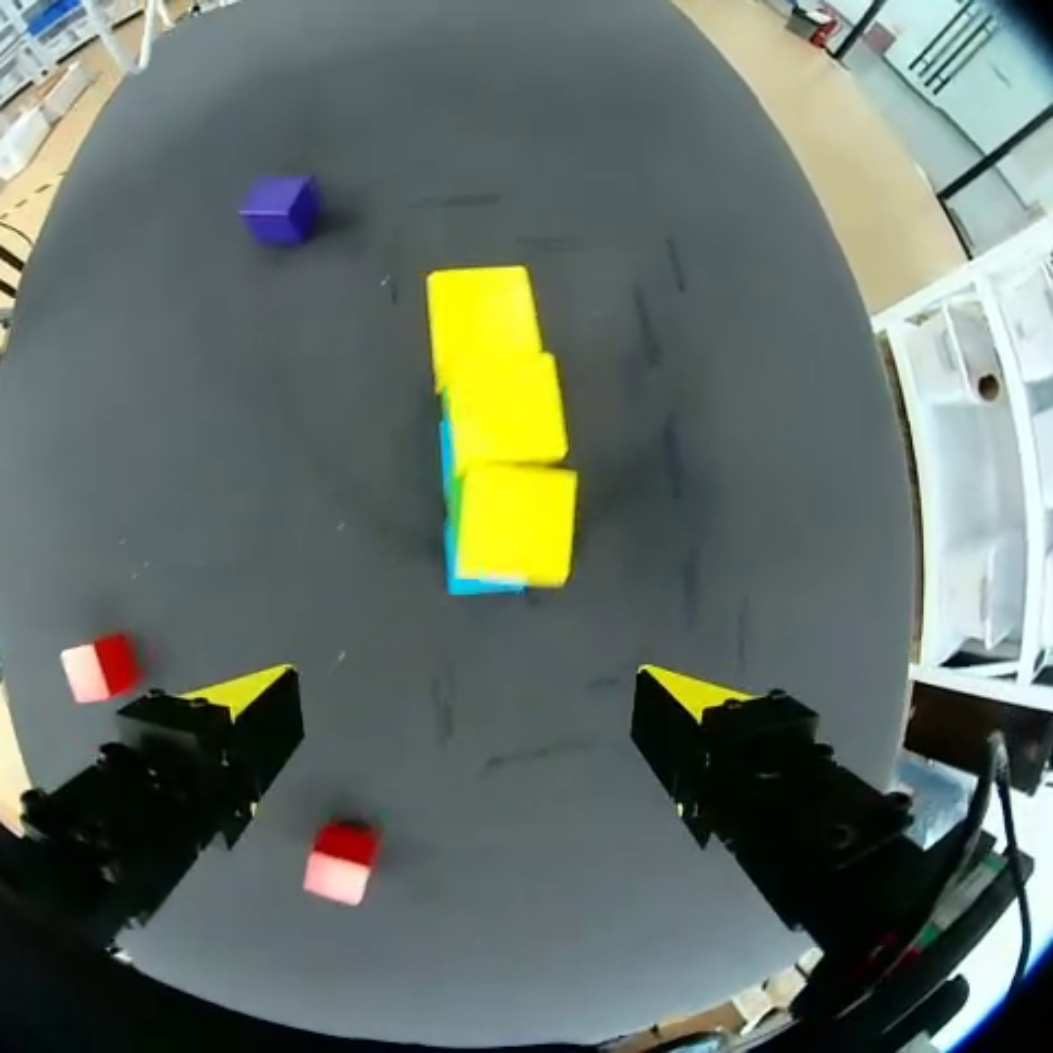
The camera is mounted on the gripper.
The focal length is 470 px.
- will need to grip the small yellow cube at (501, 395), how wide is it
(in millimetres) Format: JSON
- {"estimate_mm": 31}
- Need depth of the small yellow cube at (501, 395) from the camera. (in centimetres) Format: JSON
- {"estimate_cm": 12.6}
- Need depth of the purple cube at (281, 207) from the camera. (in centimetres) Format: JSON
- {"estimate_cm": 18.6}
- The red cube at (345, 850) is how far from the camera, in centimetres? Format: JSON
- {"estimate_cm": 17.8}
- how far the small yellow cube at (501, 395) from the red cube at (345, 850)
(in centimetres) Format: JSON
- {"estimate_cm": 22.0}
